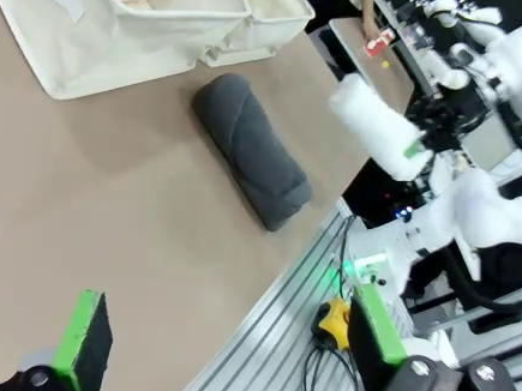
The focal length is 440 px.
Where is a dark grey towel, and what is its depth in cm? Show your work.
Pixel: (274, 182)
Endpoints: (211, 82), (293, 214)
Apparent size = sqrt((293 - 211)^2 + (214 - 82)^2) = 155 px
True size: about 20.6 cm
Depth = focal length * true size / apparent size = 440 * 20.6 / 155 = 58.5 cm
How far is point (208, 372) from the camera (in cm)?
60.7
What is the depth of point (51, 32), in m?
0.412
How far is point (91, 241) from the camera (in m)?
0.395
